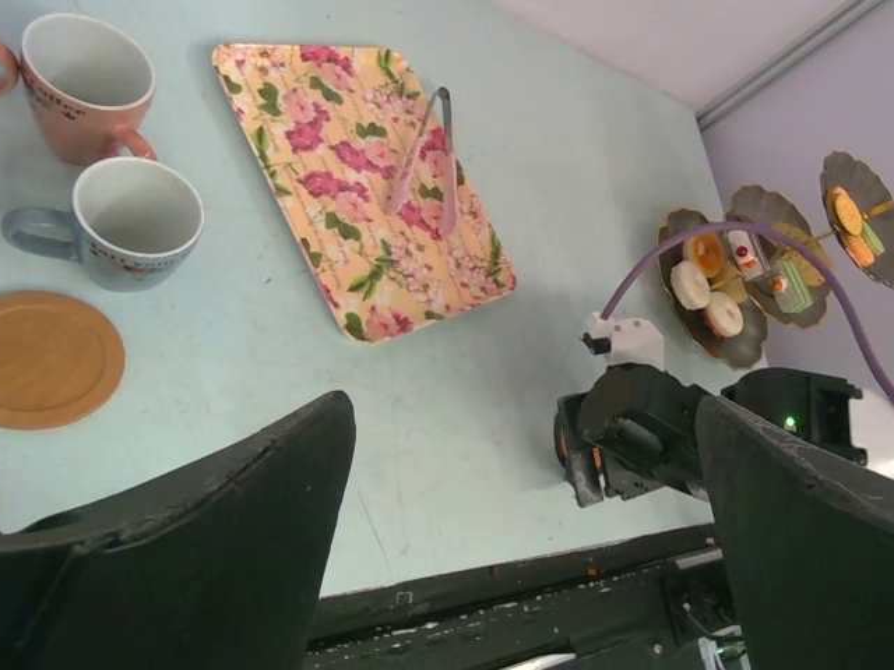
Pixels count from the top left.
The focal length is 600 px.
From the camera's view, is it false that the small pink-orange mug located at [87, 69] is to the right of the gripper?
yes
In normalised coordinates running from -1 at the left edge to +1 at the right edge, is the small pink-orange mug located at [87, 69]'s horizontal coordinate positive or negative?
negative
